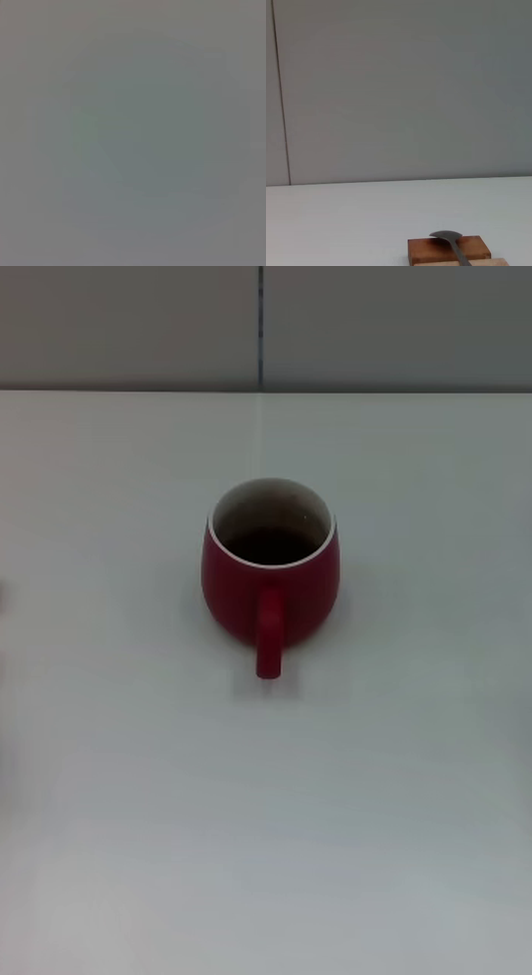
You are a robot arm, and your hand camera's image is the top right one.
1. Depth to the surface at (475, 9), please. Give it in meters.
0.445 meters
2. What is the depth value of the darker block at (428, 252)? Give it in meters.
0.254 meters
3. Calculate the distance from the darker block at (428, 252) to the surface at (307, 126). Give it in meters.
0.275 meters
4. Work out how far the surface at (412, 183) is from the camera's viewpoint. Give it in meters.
0.476 meters
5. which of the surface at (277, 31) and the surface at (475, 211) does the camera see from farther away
the surface at (277, 31)
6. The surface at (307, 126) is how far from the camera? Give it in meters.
0.465 meters
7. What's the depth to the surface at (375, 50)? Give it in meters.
0.448 meters
